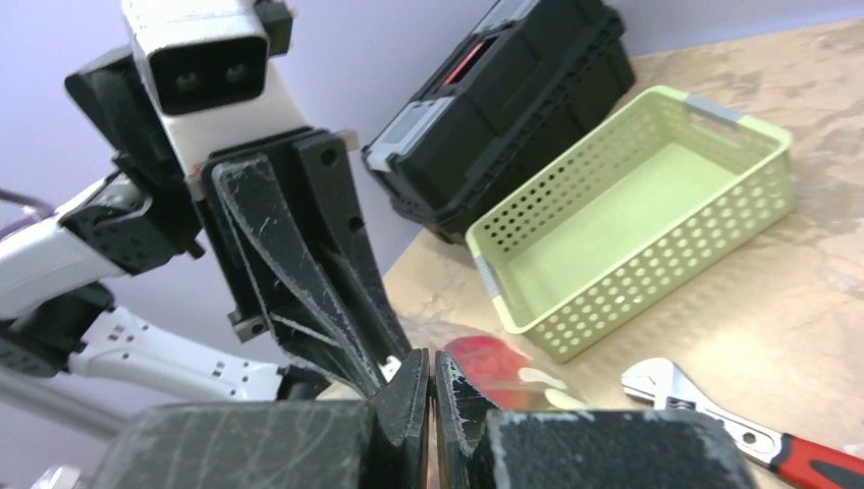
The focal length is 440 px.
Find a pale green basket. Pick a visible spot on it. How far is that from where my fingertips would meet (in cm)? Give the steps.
Where the fingertips would meet: pixel (432, 359), depth ≈ 14.6 cm
Pale green basket: pixel (667, 187), depth ≈ 52.1 cm
Ahead = object depth − fingertip depth = 52.1 − 14.6 = 37.5 cm
Right of the fingertips ≈ 27.2 cm
Down from the fingertips ≈ -11.0 cm
Total distance = √(ahead² + right² + down²) = √(37.5² + 27.2² + (-11.0)²) = 47.6 cm
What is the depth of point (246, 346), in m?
0.761
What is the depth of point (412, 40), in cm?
78.3
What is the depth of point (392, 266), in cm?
84.7
